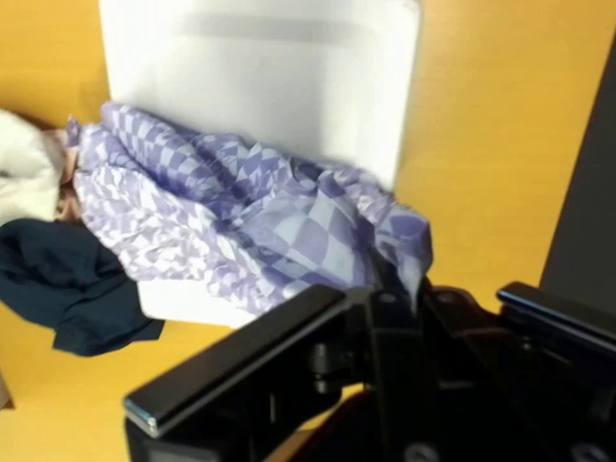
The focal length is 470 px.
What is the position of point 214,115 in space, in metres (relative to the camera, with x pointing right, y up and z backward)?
(-0.086, 0.107, -0.438)

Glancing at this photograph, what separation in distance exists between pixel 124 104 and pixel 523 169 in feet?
1.55

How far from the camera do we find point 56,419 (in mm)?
924

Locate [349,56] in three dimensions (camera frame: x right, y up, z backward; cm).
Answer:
(3.5, 14.8, -40.0)

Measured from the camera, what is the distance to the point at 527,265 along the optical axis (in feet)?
2.19

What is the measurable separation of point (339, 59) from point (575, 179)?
1.208 ft

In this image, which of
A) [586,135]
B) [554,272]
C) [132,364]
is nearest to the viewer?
[586,135]

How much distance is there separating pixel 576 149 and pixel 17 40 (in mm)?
689

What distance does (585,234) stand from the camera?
24.48 inches

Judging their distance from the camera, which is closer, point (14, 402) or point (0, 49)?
point (0, 49)

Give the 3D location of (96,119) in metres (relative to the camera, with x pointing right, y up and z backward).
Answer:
(-0.270, 0.143, -0.604)

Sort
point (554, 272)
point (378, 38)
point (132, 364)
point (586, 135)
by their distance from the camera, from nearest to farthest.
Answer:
1. point (378, 38)
2. point (586, 135)
3. point (554, 272)
4. point (132, 364)

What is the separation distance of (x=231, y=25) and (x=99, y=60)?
10.07 inches

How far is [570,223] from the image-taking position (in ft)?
2.03

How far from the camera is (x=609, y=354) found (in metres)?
0.11

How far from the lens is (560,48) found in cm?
52.5

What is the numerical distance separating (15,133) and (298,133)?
35.5 centimetres

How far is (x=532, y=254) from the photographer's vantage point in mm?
658

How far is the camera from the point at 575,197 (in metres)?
0.60

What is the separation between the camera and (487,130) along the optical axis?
0.58m

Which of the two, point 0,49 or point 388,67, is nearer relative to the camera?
point 388,67

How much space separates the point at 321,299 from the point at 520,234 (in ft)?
1.94

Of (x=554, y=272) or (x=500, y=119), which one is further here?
(x=554, y=272)
